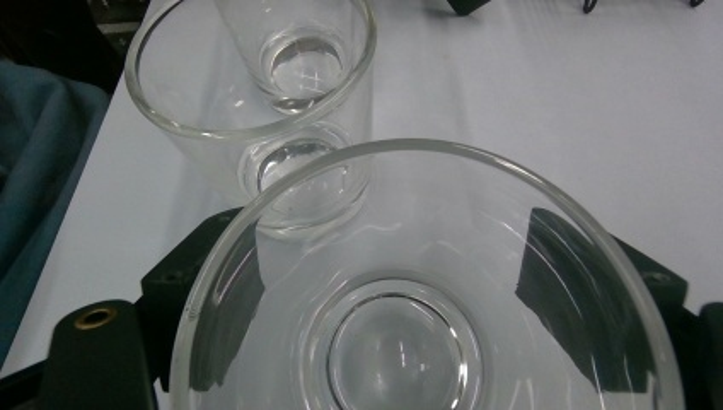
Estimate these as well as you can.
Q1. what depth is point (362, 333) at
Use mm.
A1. 125 mm

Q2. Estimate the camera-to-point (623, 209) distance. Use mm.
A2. 165 mm

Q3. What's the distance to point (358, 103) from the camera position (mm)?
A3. 201 mm

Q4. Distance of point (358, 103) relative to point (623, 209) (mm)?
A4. 136 mm

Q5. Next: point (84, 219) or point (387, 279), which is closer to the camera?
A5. point (387, 279)

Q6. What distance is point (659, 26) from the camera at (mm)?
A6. 218 mm

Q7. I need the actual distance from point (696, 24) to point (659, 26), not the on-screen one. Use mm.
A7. 20 mm

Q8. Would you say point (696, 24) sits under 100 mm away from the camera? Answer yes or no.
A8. no

